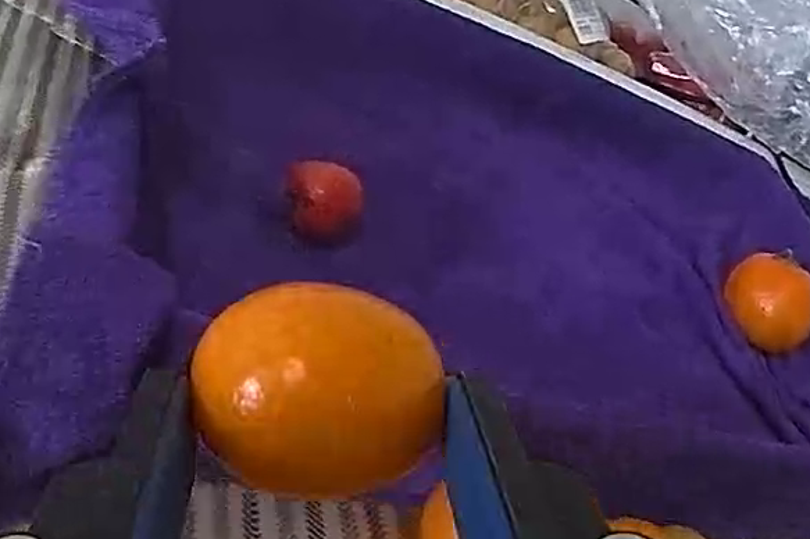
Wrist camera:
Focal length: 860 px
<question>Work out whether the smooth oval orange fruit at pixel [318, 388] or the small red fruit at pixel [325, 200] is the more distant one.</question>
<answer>the small red fruit</answer>
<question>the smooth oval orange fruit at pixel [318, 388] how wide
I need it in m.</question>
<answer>approximately 0.035 meters</answer>
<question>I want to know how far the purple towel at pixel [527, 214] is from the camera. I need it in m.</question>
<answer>approximately 0.316 meters</answer>
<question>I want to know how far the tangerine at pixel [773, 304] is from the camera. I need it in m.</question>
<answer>approximately 0.305 meters</answer>
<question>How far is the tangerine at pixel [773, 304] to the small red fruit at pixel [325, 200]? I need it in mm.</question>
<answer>approximately 195 millimeters</answer>
